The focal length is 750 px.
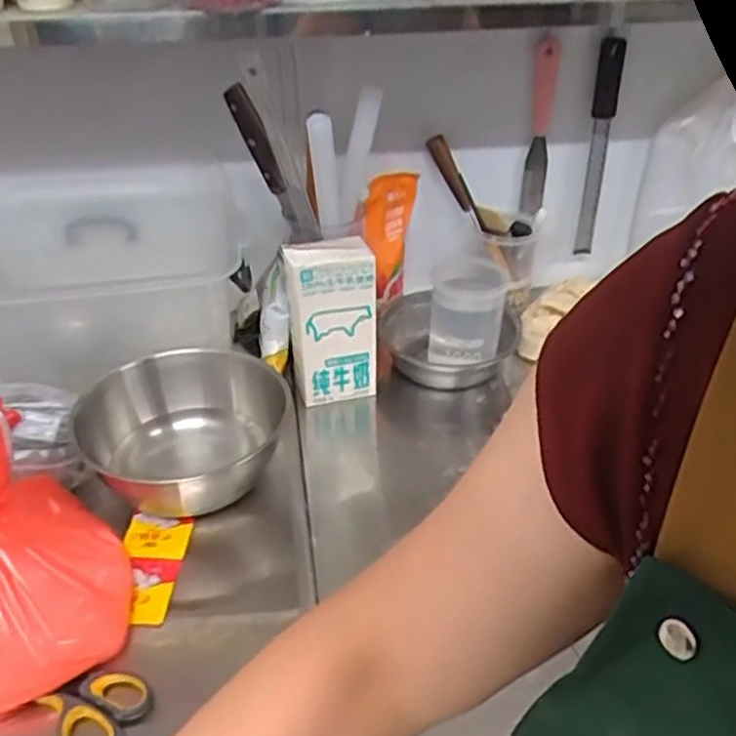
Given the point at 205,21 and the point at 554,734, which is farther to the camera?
the point at 205,21

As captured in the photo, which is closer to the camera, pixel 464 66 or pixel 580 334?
pixel 580 334

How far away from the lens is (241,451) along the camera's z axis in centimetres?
80.9

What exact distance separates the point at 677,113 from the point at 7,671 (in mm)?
973

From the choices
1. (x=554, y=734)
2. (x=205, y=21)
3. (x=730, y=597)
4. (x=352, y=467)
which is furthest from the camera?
(x=352, y=467)

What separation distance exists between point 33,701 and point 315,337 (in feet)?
1.501

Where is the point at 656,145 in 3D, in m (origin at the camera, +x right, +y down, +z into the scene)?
(0.390, -0.300, 1.013)

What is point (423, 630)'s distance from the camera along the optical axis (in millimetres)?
335

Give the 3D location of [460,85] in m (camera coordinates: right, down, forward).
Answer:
(0.114, -0.348, 0.923)

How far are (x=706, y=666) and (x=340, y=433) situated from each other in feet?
2.422

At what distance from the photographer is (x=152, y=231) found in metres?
0.997

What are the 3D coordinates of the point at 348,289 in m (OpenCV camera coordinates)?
(-0.022, -0.089, 0.849)

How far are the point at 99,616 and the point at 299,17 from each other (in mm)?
555

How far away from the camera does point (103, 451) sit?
2.660 ft

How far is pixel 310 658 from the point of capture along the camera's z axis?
36.0cm

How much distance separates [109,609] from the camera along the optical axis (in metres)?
0.648

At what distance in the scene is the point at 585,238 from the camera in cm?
107.3

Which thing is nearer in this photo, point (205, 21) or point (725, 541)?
point (725, 541)

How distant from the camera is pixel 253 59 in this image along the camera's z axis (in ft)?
2.235

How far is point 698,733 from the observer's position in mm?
221

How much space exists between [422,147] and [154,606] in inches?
24.57

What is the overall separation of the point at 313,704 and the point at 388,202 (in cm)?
75.8

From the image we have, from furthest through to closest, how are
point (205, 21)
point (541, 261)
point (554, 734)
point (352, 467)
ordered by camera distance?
point (541, 261), point (352, 467), point (205, 21), point (554, 734)
